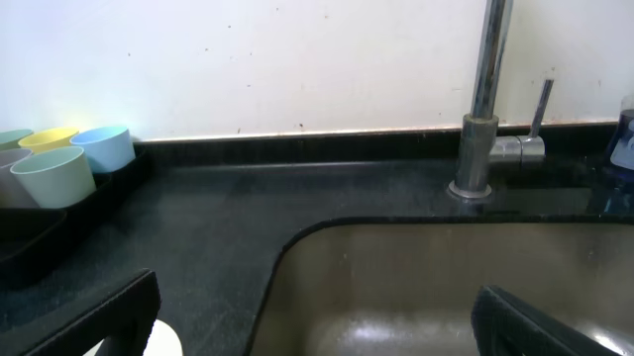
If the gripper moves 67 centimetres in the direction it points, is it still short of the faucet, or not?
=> No
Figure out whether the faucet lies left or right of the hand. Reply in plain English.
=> To bring the tool in line with the faucet, nudge it right.
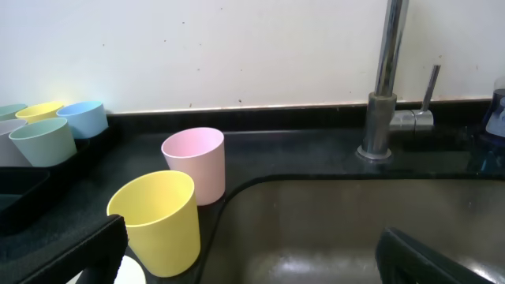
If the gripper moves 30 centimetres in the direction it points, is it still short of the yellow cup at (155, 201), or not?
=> No
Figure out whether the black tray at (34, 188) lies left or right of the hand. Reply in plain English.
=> To bring the tool in line with the black tray at (34, 188), nudge it left.
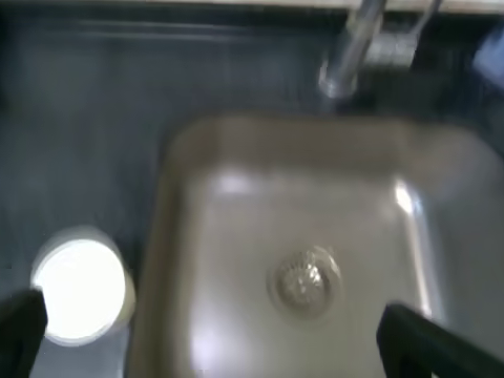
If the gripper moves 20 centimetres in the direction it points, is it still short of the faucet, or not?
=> Yes
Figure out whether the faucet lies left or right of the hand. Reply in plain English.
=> To bring the tool in line with the faucet, nudge it right.
